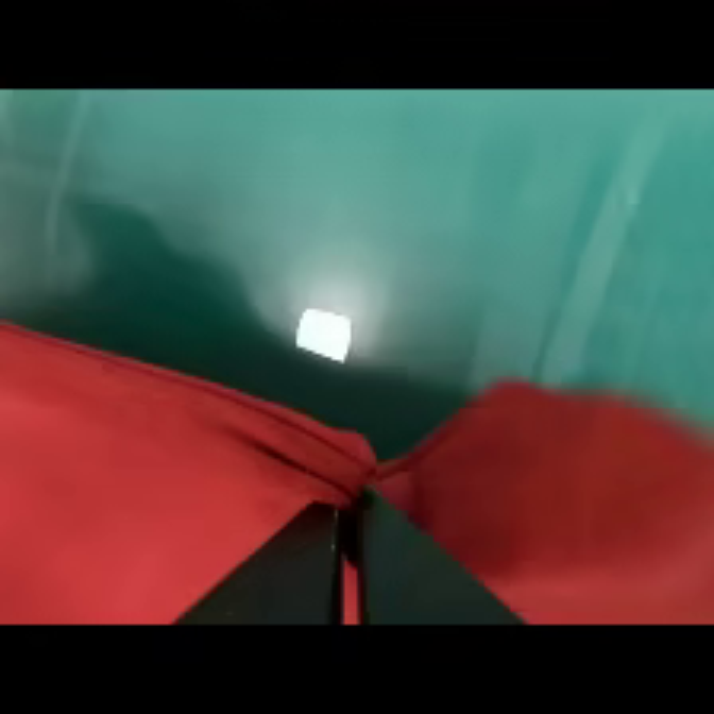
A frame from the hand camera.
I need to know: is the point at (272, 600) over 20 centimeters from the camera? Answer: no
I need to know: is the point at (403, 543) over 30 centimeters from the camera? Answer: no
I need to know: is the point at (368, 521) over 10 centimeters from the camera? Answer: yes
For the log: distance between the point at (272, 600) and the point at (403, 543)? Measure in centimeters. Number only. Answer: 3.4
